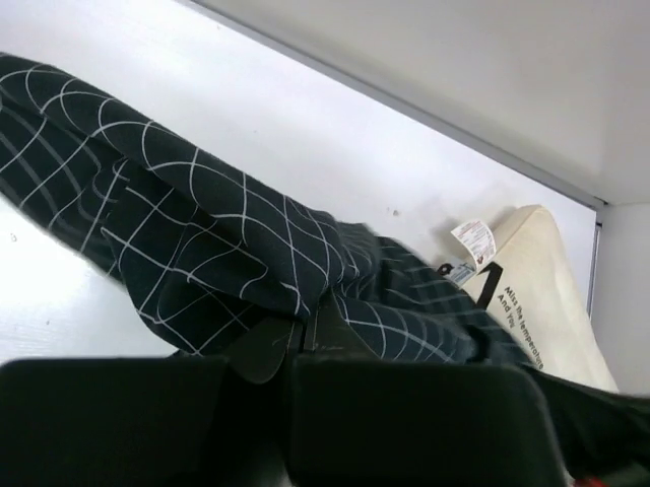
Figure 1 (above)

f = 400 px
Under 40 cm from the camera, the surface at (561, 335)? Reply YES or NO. NO
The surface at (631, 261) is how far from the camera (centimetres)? 82.9 cm
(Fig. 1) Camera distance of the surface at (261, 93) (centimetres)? 46.7 cm
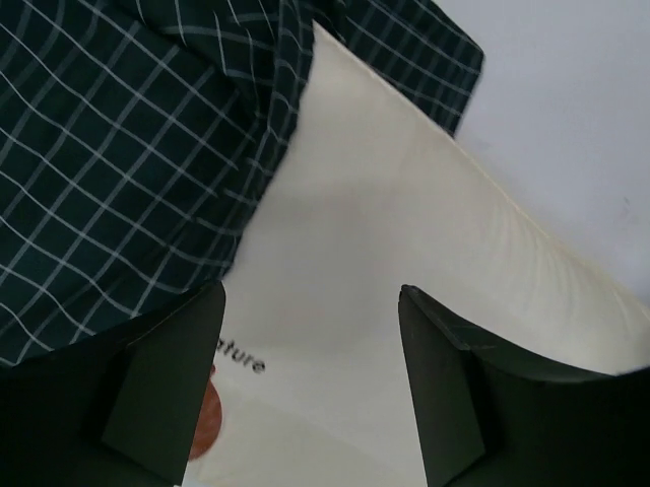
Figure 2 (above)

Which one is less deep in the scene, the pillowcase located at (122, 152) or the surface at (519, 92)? The pillowcase located at (122, 152)
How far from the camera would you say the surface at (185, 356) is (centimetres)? 11.0 cm
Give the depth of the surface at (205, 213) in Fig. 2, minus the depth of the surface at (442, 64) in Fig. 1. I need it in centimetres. -27.1 cm
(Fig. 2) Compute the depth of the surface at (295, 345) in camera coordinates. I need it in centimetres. 24.6 cm
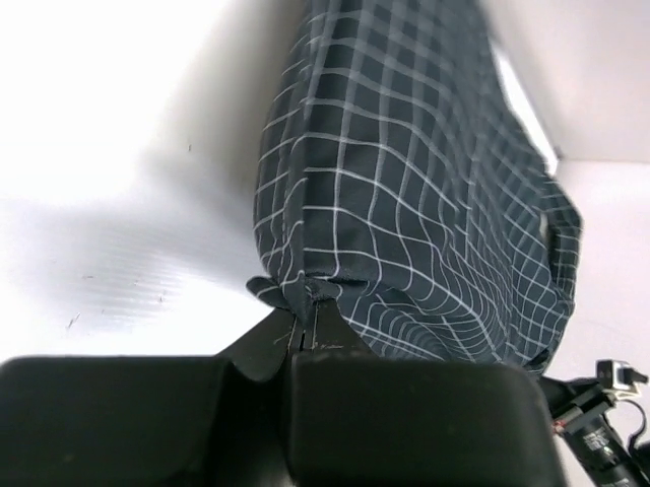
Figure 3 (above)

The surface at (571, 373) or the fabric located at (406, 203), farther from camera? The surface at (571, 373)
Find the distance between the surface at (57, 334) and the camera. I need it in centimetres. 21.0 cm
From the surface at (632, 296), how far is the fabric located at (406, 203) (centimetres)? 77.0 cm
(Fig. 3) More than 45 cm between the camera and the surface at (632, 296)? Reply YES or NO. YES
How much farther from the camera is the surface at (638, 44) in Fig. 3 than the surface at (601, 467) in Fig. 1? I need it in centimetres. 21.1 cm
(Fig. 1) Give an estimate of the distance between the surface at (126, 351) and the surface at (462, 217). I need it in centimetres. 50.2 cm
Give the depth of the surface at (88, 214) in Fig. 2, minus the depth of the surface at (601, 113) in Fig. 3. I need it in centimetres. -47.9 cm
